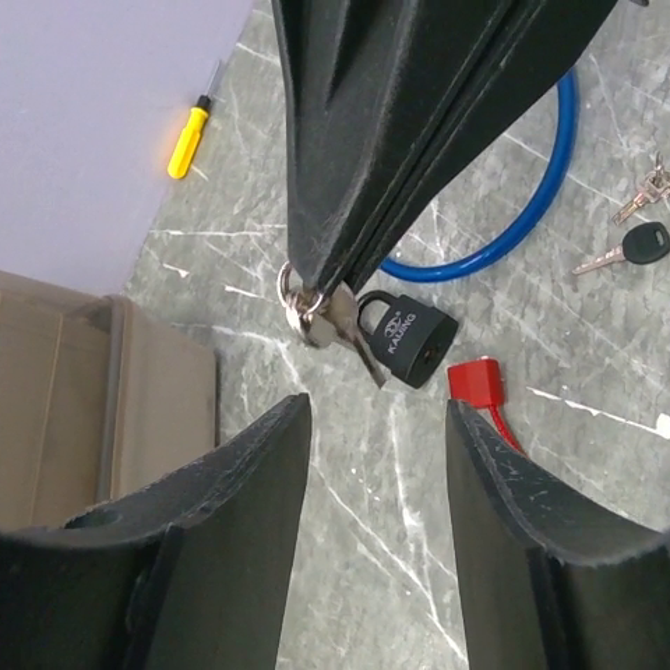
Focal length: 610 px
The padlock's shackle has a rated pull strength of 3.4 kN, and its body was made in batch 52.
Along the direction of approach, how far does the red plug at x=476, y=380 lie ahead of the tips? No need to be exact. Say it as you would aloud.
Answer: Fifteen centimetres.
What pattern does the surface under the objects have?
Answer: It has a grey marble pattern with white veins.
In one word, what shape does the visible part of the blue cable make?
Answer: Curve
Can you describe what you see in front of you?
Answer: I'm looking down at a grey marbled surface with black gripper fingers in view, one of them next to some silver keys on a ring. A padlock, a red object with a red cord, a blue cable and more keys lie around. A yellow-handled screwdriver and part of a beige container are on the left.
From the tips of the fingers, how far is it to the keys at x=325, y=318? No need to be exact. Say it as you would aloud.
Answer: Three centimetres.
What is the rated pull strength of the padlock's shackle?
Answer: 3.4 kN
Does the black padlock at x=415, y=335 lie closer than 10 centimetres to the tips of the claw? True or false?
Answer: False.
